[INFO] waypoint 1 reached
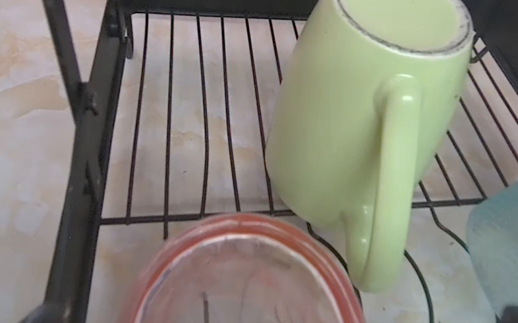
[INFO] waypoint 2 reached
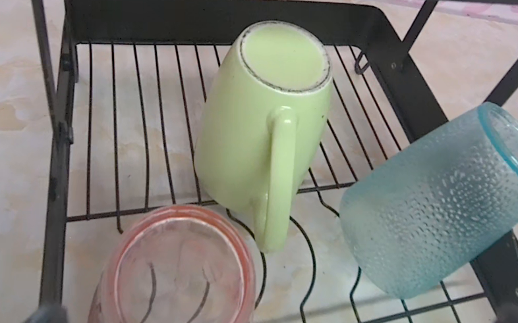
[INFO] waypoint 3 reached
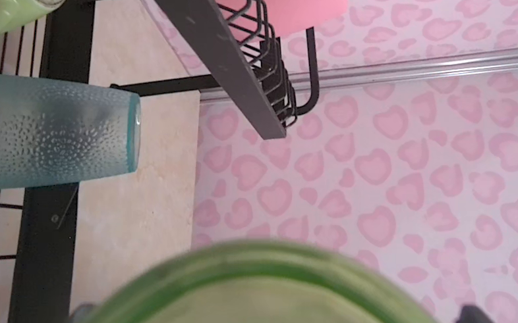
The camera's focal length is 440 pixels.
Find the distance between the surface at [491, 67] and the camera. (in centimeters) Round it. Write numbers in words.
eighty-nine centimetres
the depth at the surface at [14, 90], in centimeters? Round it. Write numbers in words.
thirty-one centimetres
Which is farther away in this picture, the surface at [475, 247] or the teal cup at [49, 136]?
the surface at [475, 247]
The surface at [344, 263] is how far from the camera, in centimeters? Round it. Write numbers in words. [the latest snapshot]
eight centimetres
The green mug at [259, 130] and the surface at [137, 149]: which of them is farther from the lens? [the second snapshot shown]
the surface at [137, 149]
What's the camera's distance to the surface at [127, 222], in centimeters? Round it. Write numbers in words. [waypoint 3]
sixty-two centimetres
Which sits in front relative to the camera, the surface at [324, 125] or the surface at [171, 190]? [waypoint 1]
the surface at [324, 125]
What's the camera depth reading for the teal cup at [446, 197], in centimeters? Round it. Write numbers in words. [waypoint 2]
twenty-six centimetres
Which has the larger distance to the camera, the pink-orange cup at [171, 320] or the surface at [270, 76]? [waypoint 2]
the surface at [270, 76]
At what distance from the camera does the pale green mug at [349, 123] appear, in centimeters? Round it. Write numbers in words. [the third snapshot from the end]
seventeen centimetres
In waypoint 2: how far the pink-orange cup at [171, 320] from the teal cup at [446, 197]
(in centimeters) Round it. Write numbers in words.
sixteen centimetres
